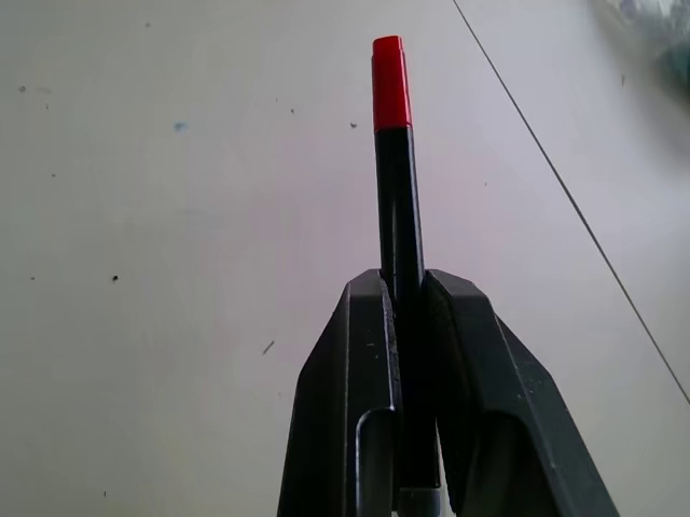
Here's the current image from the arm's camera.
<question>camera to the cap seen at <388, 82> distance pls
I need it in centimetres. Tell me briefly.</question>
<answer>10.4 cm or so.</answer>
<question>Range to the spot at <480, 343>, in centimetres? Tell me briefly.</question>
<answer>Approximately 6.6 cm.</answer>
<question>Which is nearer in depth, the spot at <416, 214> or the spot at <461, 373>? Tell me briefly.</question>
<answer>It looks like the spot at <461, 373> is nearer.</answer>
<question>Between the spot at <390, 273> and the cap seen at <388, 82>, how far is it, in centimetres? Tell me briefly.</question>
<answer>Around 4.8 cm, point to point.</answer>
<question>For this image, is the camera closer to the spot at <366, 362> or not, when compared with the spot at <525, 154>? Yes or no?</question>
<answer>Yes</answer>
<question>Can you measure the spot at <525, 154> to the spot at <366, 362>, in centimetres? Tell me briefly.</question>
<answer>Straight line: 25.4 cm.</answer>
<question>From where this photo was taken, how far away is the spot at <390, 273>, in centimetres? Tell me briefly.</question>
<answer>Approximately 9.1 cm.</answer>
